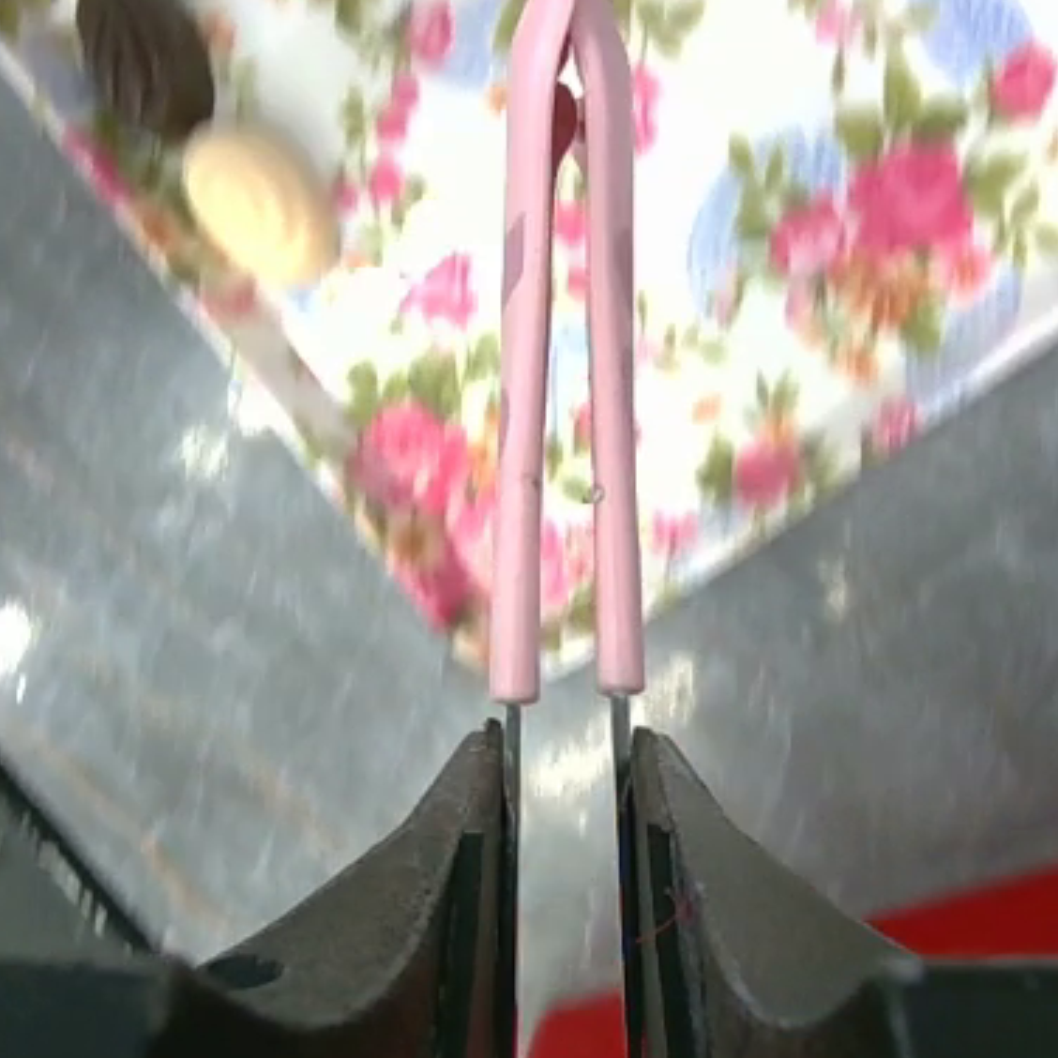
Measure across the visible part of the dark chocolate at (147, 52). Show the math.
Actual size: about 2.6 cm
Edges: (86, 72), (204, 35)
Apparent size = sqrt((204 - 86)^2 + (72 - 35)^2) = 124 px
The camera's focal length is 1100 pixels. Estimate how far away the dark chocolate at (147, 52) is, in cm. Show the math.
Depth = focal length * actual size / apparent size = 1100 * 2.6 / 124 = 23.1 cm
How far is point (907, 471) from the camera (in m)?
0.246
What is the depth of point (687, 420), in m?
0.246
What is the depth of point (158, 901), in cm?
30.4
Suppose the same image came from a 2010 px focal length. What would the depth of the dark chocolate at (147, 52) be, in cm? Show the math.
Depth = focal length * actual size / apparent size = 2010 * 2.6 / 124 = 42.1 cm
